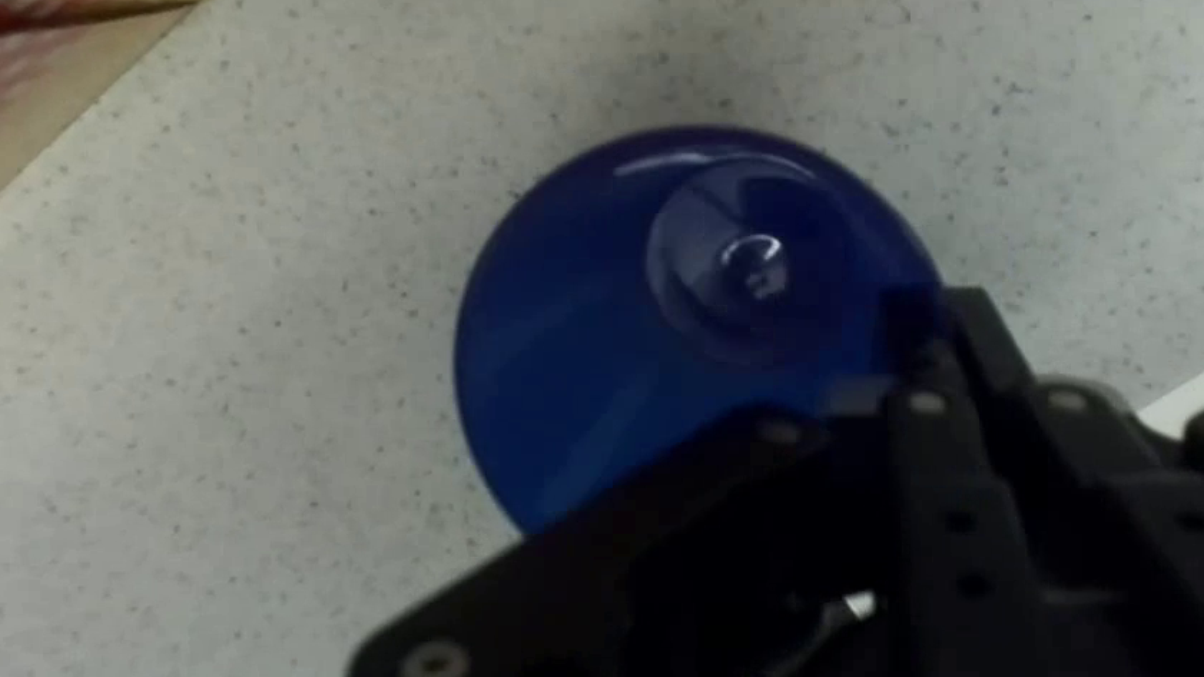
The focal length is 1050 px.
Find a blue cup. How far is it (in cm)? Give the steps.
Position in the image: (613, 327)
Endpoints: (454, 383), (895, 212)
Span in the image = √((895 - 454)² + (383 - 212)²) = 473 px
Physical span ≈ 8.0 cm
Depth = focal length · physical span / span in the image = 1050 · 8.0 / 473 = 17.8 cm
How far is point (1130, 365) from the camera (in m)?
0.225
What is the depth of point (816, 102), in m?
0.227
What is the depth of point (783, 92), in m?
0.229
